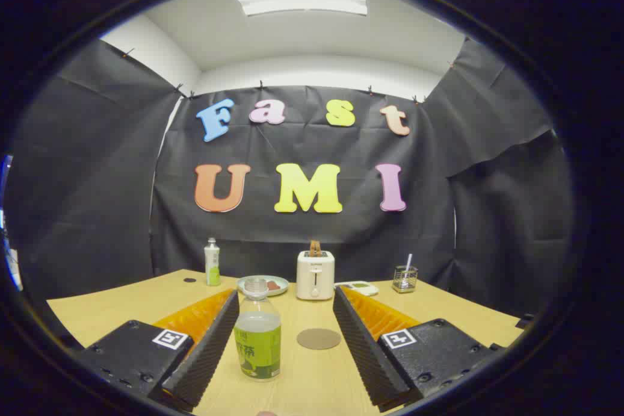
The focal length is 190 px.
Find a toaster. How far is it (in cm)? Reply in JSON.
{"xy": [315, 274], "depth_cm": 59.2}
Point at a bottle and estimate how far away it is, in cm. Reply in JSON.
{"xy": [257, 333], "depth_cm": 18.3}
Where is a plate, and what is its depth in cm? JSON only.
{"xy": [284, 288], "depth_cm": 67.0}
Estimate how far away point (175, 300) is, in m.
0.48
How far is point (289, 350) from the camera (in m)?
0.29
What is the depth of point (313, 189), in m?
1.00
